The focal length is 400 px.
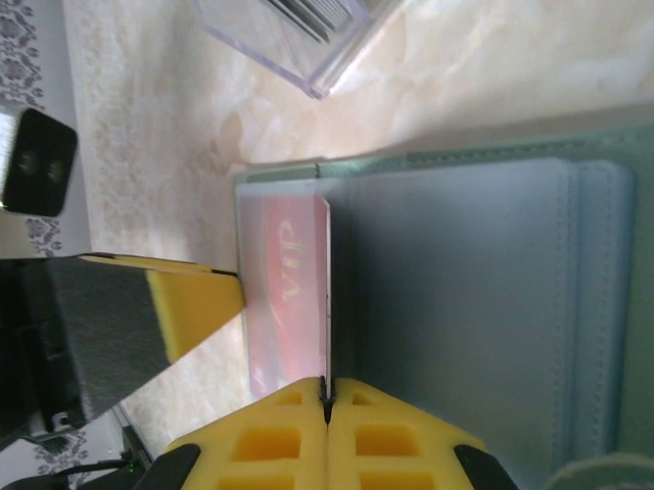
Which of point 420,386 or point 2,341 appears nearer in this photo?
point 420,386

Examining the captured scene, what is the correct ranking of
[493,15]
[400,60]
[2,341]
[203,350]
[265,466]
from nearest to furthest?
[265,466]
[493,15]
[400,60]
[2,341]
[203,350]

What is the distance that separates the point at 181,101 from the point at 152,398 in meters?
0.291

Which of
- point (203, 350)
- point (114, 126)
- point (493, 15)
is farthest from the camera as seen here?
point (114, 126)

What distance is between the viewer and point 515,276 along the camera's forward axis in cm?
8.4

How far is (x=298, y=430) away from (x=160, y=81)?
26.6 centimetres

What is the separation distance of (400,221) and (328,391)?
49 millimetres

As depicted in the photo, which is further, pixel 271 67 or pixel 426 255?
pixel 271 67

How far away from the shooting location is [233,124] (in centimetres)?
18.8

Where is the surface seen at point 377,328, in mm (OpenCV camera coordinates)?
(15, 23, 119)

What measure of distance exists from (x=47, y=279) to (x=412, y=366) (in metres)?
0.128

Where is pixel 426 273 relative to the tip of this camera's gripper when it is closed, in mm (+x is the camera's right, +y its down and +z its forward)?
(25, -29, 9)

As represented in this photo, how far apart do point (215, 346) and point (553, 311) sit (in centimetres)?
20.1

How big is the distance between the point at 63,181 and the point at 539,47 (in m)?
0.198

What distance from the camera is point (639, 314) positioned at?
0.067m

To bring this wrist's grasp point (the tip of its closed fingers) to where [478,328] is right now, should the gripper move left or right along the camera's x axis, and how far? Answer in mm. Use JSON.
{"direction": "right", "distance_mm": 34}

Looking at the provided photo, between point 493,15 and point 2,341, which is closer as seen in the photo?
point 493,15

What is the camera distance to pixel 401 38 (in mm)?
106

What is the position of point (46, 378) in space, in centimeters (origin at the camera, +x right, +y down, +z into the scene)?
(-10.4, 4.8, 14.7)

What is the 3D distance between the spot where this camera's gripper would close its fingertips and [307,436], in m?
0.028

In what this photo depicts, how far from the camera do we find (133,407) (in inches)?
18.93

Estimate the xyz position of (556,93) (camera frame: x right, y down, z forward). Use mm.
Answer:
(45, -30, 78)

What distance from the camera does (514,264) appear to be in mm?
83

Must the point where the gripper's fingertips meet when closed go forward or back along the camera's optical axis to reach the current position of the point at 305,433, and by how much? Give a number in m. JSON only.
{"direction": "back", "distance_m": 0.026}

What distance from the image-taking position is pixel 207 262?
0.768 feet

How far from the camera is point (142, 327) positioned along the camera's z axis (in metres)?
0.144

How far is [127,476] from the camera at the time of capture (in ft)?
1.363
